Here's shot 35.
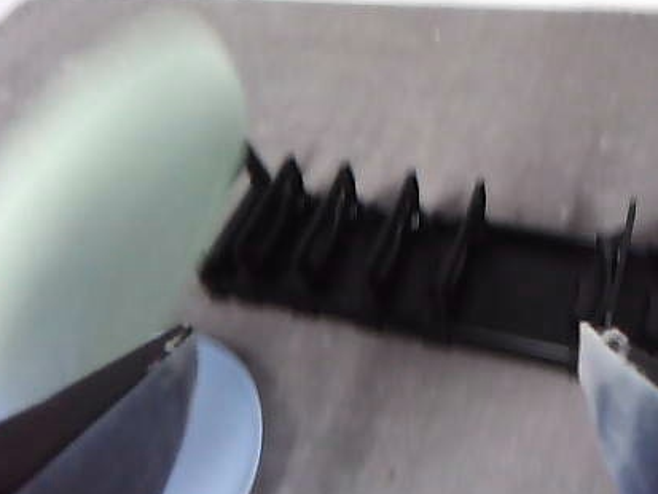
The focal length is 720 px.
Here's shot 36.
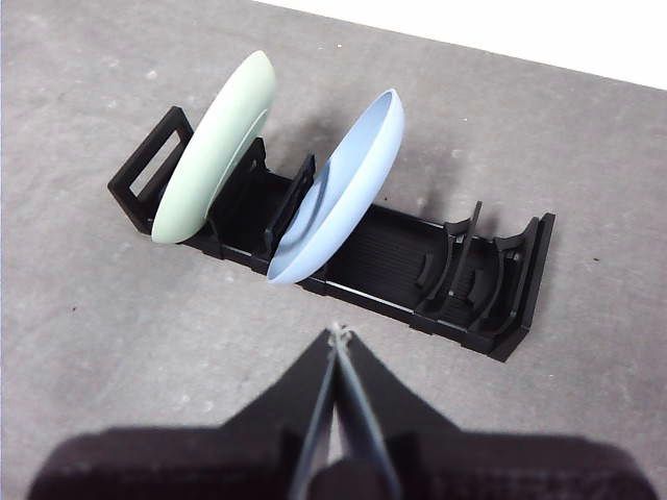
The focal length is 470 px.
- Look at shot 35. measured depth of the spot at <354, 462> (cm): 51.6
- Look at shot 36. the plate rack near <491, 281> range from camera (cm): 44.9
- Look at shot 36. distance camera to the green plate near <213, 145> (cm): 35.2
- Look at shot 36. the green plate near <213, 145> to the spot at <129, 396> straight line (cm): 24.1
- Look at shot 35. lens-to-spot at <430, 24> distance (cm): 77.3
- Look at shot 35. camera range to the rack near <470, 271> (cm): 56.5
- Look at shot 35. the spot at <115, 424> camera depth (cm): 10.0
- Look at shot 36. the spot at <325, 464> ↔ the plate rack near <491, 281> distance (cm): 36.8
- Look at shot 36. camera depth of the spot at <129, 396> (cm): 42.2
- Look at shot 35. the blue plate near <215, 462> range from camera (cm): 54.4
